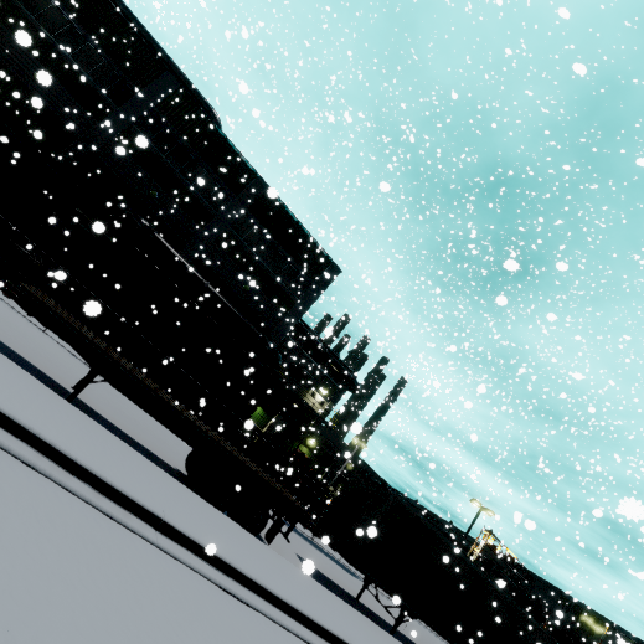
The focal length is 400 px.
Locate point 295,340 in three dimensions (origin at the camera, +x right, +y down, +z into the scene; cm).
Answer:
(-314, 212, 4616)

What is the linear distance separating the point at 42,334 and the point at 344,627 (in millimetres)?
12910

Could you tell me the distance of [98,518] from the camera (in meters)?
5.46

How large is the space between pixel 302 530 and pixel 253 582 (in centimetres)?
1266

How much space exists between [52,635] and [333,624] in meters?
6.99

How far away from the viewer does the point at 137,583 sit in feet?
15.5

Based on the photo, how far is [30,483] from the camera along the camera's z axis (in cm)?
490

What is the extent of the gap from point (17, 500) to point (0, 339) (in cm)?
817

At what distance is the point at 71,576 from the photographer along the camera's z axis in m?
3.95

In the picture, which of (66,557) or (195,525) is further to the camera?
(195,525)

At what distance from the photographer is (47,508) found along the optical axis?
472 cm

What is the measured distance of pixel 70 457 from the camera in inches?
228

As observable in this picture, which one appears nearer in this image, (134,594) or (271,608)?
(134,594)

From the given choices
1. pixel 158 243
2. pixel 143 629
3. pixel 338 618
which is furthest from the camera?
pixel 158 243

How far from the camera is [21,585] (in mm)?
3353

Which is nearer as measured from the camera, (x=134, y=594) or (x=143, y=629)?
(x=143, y=629)

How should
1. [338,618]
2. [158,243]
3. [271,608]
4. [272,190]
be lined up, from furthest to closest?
[158,243] → [338,618] → [271,608] → [272,190]

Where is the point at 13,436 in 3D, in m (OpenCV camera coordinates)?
(-4.35, 1.60, 5.45)

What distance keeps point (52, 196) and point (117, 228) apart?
228 inches

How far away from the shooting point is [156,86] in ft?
78.9

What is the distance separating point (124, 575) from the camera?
15.4 ft

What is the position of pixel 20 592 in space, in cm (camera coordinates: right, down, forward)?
(-258, 230, 329)

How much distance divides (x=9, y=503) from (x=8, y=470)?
73 centimetres
